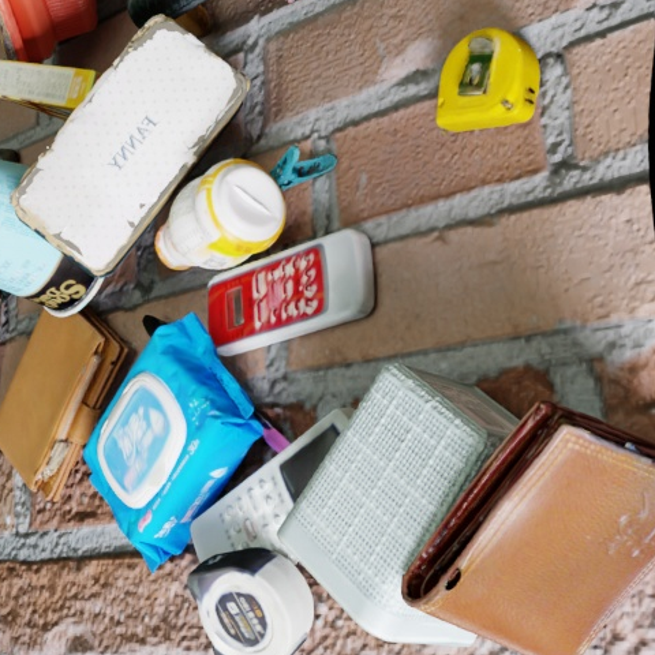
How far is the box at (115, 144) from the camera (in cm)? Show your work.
Endpoints: (204, 45), (52, 245)
Physical size ≈ 16.9 cm
Size in pixels = √((204 − 52)² + (245 − 45)²) = 251 px
Focal length ≈ 1250 px
Depth = focal length × physical size ÷ size in pixels = 1250 × 16.9 ÷ 251 = 84.2 cm
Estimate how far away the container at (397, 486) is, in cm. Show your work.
Endpoints: (418, 370), (368, 633)
Physical size ≈ 13.6 cm
Size in pixels = √((418 − 368)² + (633 − 370)²) = 268 px
Depth = focal length × physical size ÷ size in pixels = 1250 × 13.6 ÷ 268 = 63.4 cm
